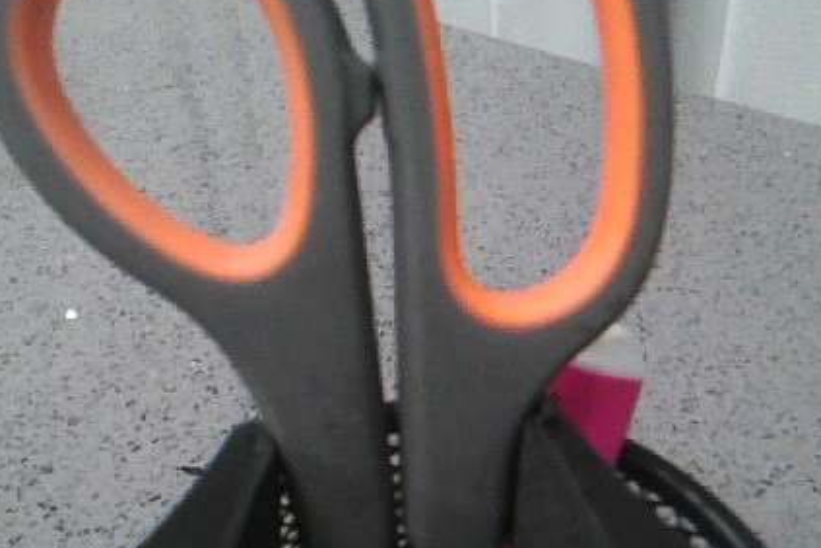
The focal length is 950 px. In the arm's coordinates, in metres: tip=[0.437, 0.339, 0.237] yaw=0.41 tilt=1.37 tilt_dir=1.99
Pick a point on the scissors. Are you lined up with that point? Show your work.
Scissors: pixel (284, 300)
Spot straight below the gripper: (407, 491)
Error right in the image ≈ -0.010 m
Error up in the image ≈ -0.003 m
Image right, in the arm's axes = (cos(yaw), sin(yaw)) = (cos(0.41), sin(0.41)) = (0.917, 0.399)
Image up, in the arm's axes = (-sin(yaw), cos(yaw)) = (-0.399, 0.917)
Move = error right × image right + error up × image up = -0.010 × (0.917, 0.399) + (-0.003) × (-0.399, 0.917) = (-0.008, -0.007) m
Goal = tip + move = (0.437, 0.339) + (-0.008, -0.007) = (0.429, 0.332) m
Length of the move = √((-0.008)² + (-0.007)²) = 0.011 m
Lined up (within 0.02 m)? 0.011 < 0.02, so yes
